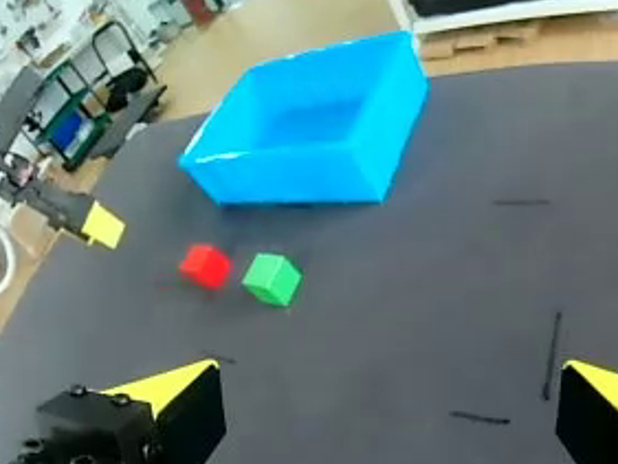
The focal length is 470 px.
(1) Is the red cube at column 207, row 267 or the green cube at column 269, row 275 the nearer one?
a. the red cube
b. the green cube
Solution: b. the green cube
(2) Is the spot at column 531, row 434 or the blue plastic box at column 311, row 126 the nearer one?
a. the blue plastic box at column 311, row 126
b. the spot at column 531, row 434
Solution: b. the spot at column 531, row 434
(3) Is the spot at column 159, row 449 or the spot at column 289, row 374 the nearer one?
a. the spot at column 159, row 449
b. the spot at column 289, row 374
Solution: a. the spot at column 159, row 449
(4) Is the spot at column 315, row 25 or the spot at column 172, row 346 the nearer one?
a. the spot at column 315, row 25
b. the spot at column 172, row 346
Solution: b. the spot at column 172, row 346
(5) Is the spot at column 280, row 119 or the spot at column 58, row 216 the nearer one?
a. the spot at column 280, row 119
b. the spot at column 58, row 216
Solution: b. the spot at column 58, row 216
